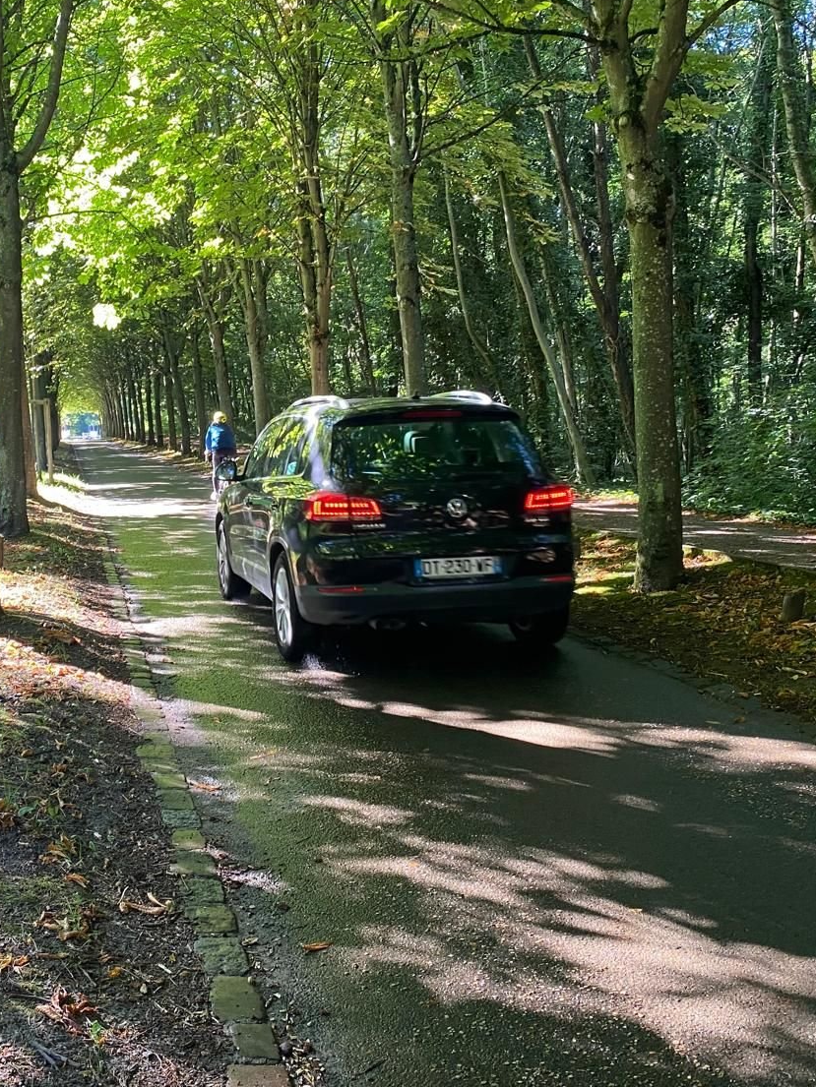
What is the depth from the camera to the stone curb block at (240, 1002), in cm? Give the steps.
Edge pixels: (210, 1001), (262, 1001)
Physical size across the view ≈ 17.1 cm
Apparent size = 262 − 210 = 52 px
Focal length ≈ 1020 px
Depth = focal length × physical size ÷ apparent size = 1020 × 17.1 ÷ 52 = 335.4 cm
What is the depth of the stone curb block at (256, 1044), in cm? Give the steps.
Edge pixels: (225, 1024), (278, 1059)
Physical size across the view ≈ 19.8 cm
Apparent size = √((278 − 225)² + (1059 − 1024)²) = 64 px
Depth = focal length × physical size ÷ apparent size = 1020 × 19.8 ÷ 64 = 315.6 cm
